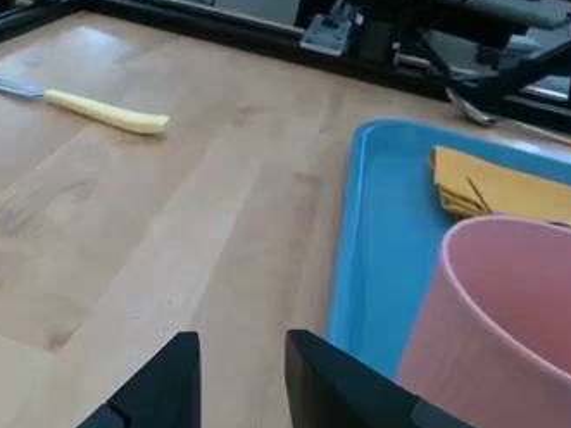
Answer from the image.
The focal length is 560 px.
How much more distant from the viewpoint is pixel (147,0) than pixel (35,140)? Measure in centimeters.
33.9 centimeters
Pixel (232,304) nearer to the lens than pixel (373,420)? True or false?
false
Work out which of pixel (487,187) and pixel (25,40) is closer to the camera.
pixel (487,187)
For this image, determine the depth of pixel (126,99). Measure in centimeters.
49.1 centimeters
